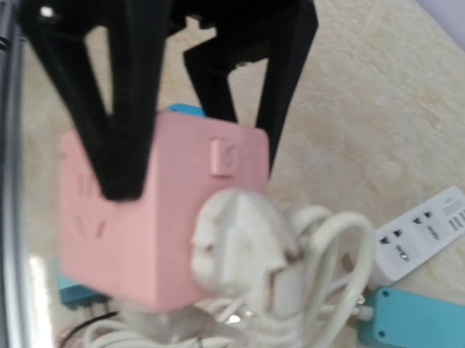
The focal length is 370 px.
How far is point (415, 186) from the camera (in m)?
0.405
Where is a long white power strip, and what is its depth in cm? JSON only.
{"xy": [414, 237], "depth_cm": 34.0}
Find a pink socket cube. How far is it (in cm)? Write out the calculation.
Position in the image: (128, 250)
Edges: (164, 111), (164, 311)
Apparent size = 311 - 111 = 200 px
Real size ~ 5.7 cm
Distance = focal length * real size / apparent size = 370 * 5.7 / 200 = 10.5 cm
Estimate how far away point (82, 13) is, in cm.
10.8
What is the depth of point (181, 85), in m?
0.449
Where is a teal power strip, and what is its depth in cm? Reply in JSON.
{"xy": [409, 320], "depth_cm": 29.1}
